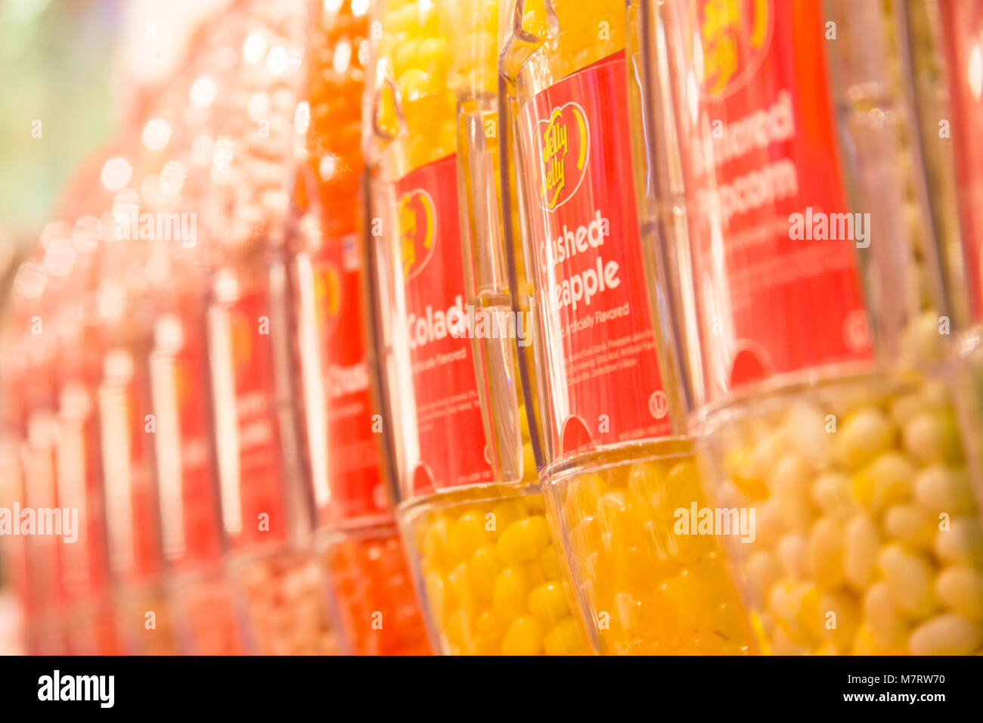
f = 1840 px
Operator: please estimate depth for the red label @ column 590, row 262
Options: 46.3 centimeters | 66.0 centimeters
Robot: 46.3 centimeters
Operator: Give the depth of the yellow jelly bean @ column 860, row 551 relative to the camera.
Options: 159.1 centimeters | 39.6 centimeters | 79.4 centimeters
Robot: 39.6 centimeters
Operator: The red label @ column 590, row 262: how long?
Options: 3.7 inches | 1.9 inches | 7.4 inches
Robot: 3.7 inches
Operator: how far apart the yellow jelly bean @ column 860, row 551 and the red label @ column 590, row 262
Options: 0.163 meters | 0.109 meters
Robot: 0.109 meters
